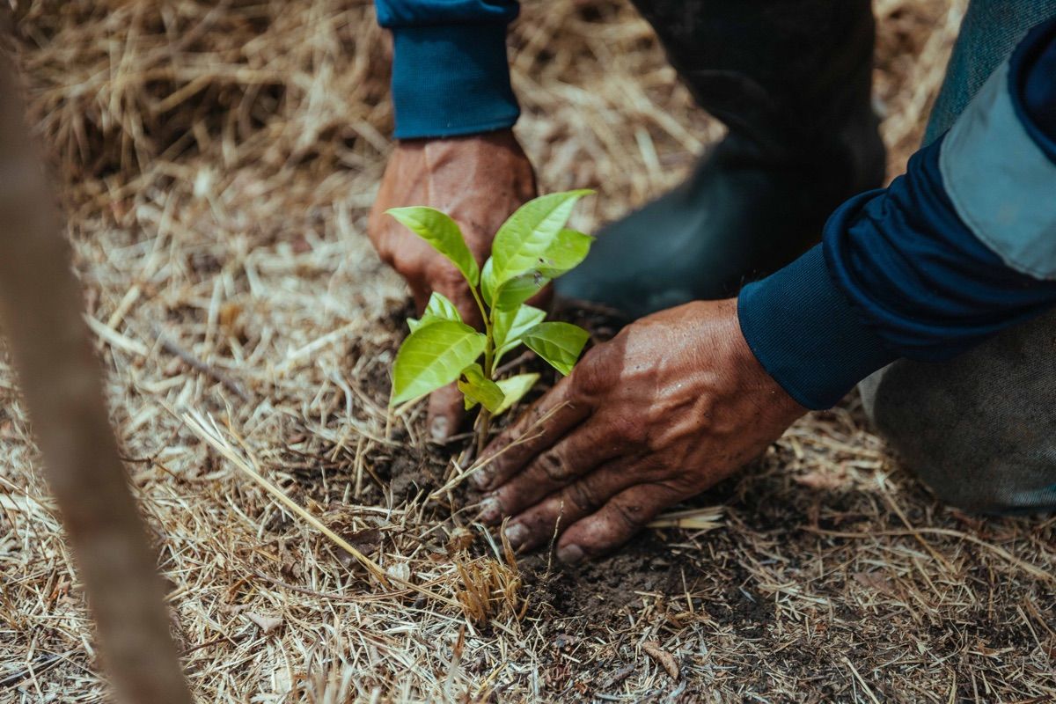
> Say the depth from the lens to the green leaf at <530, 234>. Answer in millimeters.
673
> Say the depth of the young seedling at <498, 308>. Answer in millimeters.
688
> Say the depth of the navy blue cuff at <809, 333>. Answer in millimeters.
662
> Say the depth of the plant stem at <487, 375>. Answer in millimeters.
700
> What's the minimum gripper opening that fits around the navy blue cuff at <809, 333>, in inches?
3.1
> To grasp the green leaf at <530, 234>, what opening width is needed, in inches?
1.1
